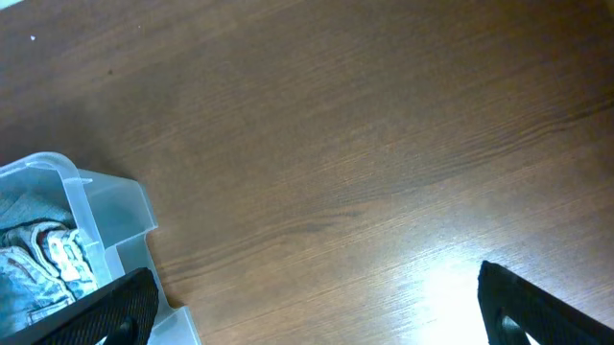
Compute the depth of the surface at (187, 299) in camera coordinates. Answer in inches. Digits only. Answer: 15.0
How much is the distance from the surface at (530, 52) to the surface at (442, 127)? Answer in inches. Digits only. Answer: 5.6
What is the distance between the camera and the surface at (412, 68)? Answer in inches. Digits only. Answer: 15.1
What distance is the surface at (442, 127) from the camera at? Answer in inches. Digits only. Answer: 14.9
How far apart, point to point, are the surface at (243, 215) and the surface at (412, 68)? Answer in inches. Digits only. Answer: 10.9
